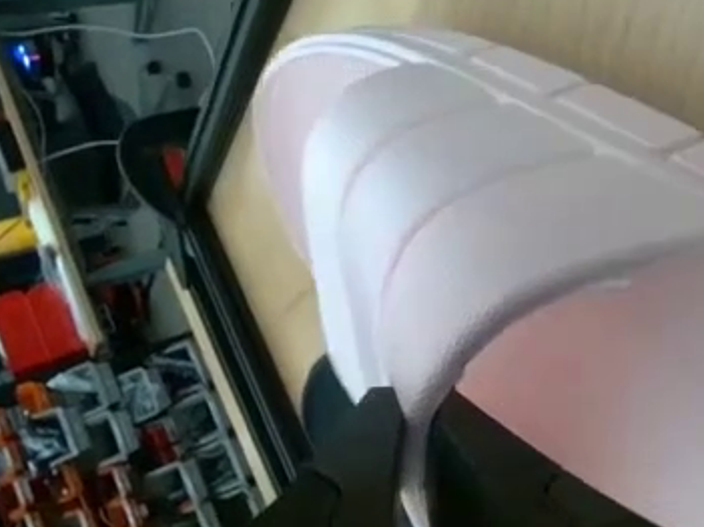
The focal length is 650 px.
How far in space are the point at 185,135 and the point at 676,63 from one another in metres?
0.43

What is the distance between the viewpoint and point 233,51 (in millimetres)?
369

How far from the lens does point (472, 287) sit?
97 millimetres

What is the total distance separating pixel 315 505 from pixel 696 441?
0.11m

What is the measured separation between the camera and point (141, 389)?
6.372 feet

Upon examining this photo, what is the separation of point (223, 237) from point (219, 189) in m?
0.04

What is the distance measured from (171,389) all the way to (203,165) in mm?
1671

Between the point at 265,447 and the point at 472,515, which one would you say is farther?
the point at 265,447

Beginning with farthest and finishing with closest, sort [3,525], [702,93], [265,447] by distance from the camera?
[3,525] → [265,447] → [702,93]

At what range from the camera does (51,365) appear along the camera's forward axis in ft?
6.77

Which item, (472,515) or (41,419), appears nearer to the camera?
(472,515)

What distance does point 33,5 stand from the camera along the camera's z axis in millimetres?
2679

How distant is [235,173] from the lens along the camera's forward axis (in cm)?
45.7

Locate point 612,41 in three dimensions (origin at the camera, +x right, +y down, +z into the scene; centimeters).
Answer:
(7.0, -6.0, 17.8)

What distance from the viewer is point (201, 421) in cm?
202.0

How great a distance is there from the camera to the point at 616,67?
0.584 ft

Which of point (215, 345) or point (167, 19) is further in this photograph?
point (167, 19)

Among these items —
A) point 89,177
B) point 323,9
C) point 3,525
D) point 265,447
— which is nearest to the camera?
point 323,9

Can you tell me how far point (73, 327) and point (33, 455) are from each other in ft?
1.53

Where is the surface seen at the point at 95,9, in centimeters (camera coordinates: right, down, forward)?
(-121.1, -119.6, 310.6)

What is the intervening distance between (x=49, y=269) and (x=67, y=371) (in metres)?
0.41

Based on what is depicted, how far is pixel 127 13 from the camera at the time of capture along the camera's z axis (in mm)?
3038

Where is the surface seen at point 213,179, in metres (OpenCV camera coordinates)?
(-0.103, -0.062, 0.486)
